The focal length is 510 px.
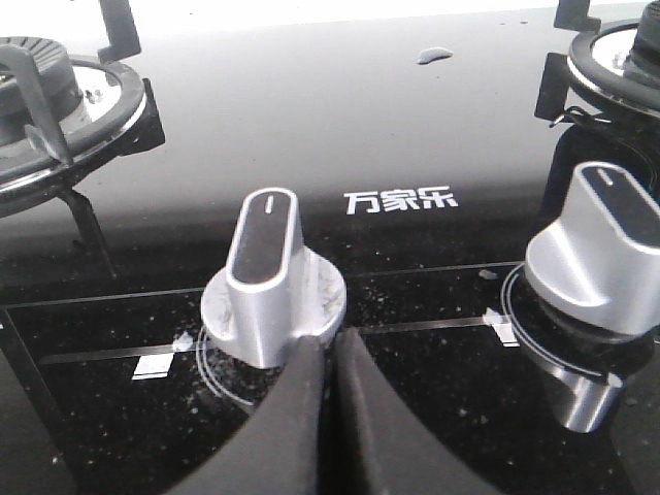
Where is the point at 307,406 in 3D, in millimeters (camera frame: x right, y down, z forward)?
(-3, 27, 77)

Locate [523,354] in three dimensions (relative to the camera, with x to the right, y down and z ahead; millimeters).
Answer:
(58, 39, 155)

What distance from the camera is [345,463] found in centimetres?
7.9

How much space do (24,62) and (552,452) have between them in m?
0.232

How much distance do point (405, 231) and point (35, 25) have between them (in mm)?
502

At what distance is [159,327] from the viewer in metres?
0.171

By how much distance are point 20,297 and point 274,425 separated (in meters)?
0.157

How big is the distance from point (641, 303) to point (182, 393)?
5.12 inches

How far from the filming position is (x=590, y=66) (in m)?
0.304

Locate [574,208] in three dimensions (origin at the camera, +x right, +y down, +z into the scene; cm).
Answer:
(7.4, -0.5, 15.5)

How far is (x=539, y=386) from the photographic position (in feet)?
0.478

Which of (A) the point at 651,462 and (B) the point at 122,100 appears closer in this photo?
(A) the point at 651,462

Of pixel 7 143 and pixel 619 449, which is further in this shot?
pixel 7 143

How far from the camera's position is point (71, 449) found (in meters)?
0.138

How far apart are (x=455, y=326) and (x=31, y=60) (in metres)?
0.193

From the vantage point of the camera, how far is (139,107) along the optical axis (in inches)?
11.81

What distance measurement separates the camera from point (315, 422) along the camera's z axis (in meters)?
0.075

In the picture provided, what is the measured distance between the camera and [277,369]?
153mm

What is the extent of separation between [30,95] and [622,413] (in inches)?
9.78

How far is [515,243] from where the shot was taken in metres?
0.196

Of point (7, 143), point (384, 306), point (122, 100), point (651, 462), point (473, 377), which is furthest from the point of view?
point (122, 100)

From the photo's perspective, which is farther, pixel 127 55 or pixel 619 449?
pixel 127 55

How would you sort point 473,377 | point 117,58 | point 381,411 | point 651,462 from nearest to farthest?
1. point 381,411
2. point 651,462
3. point 473,377
4. point 117,58
